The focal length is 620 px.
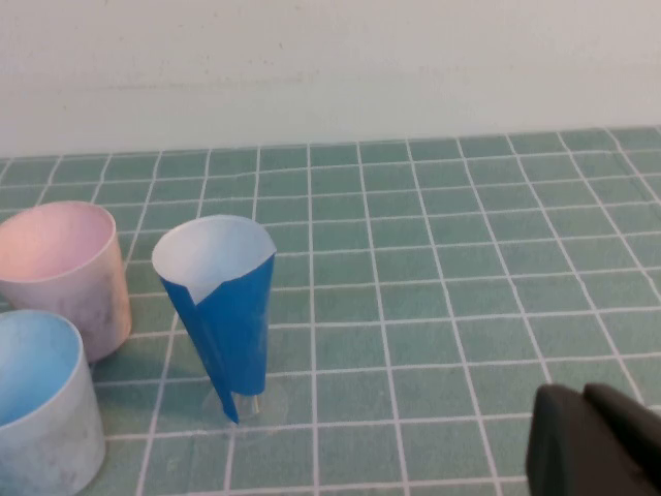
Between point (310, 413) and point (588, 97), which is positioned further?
point (588, 97)

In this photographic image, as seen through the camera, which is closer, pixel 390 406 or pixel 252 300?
pixel 252 300

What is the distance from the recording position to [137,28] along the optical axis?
20.70 inches

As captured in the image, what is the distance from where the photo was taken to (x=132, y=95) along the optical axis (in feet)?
1.860

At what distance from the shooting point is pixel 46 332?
334 millimetres

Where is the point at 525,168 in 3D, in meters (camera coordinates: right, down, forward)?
(0.180, -0.079, 0.557)

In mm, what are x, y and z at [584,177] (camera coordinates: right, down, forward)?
(227, -70, 546)

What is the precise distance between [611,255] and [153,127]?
1.352ft

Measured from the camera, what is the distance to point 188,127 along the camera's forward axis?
0.591 metres

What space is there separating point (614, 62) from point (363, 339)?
367 mm

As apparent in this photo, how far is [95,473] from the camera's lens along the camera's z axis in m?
0.339

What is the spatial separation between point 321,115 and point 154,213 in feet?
0.608

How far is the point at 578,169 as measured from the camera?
555 millimetres

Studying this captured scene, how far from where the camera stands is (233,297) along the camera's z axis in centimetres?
27.4

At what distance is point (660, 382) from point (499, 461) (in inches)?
4.76

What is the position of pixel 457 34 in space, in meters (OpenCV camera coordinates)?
(0.116, -0.193, 0.543)

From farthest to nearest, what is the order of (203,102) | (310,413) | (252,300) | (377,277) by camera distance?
(203,102)
(377,277)
(310,413)
(252,300)

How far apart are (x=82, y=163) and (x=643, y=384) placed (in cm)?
48.1

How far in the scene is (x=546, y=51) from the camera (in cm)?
55.8

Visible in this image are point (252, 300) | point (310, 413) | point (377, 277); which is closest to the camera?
point (252, 300)

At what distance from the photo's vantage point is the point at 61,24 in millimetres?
521

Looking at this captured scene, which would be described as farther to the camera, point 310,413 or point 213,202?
point 213,202

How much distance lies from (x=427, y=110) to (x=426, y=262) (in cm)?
19.1
